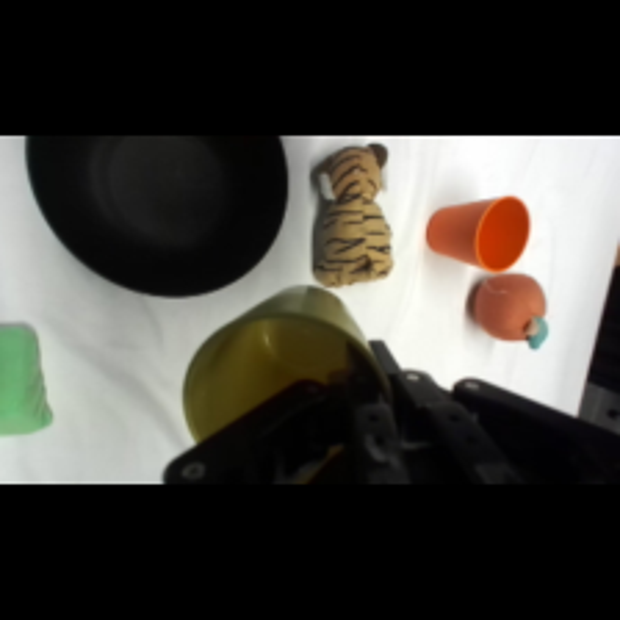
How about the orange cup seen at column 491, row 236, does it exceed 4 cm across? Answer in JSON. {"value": true}
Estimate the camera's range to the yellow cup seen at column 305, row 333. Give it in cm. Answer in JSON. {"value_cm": 19.4}
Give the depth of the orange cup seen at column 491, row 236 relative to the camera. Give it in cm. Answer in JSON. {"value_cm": 40.2}
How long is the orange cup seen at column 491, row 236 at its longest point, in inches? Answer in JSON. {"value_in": 3.8}
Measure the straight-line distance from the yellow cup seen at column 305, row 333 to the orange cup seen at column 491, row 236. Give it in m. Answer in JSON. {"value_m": 0.320}
